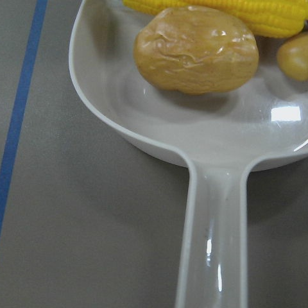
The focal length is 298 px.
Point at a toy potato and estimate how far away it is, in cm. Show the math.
Location: (196, 49)
Edges: (133, 50), (258, 50)
Size in pixels = 258 − 133 = 125 px
Actual size ≈ 8.6 cm
Distance from the camera = focal length × actual size / size in pixels = 298 × 8.6 / 125 = 20.5 cm
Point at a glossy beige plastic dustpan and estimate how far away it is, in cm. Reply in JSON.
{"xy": [215, 212], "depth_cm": 17.5}
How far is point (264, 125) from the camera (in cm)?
23.7
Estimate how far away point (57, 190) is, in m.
0.224
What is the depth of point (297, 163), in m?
0.230
